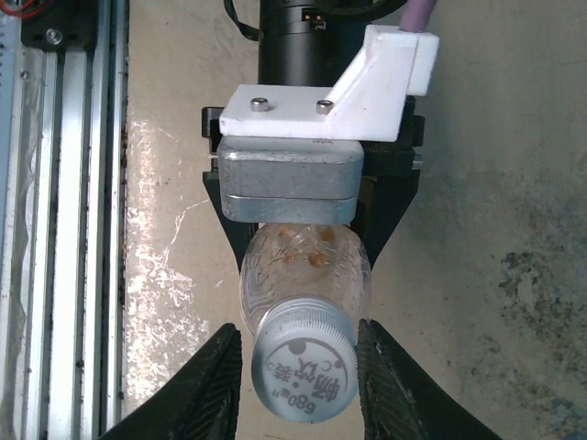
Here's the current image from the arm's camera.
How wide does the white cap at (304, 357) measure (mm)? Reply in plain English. The width of the white cap at (304, 357) is 27 mm.
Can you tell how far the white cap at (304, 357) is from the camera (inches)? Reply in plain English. The white cap at (304, 357) has a depth from the camera of 3.6 in.
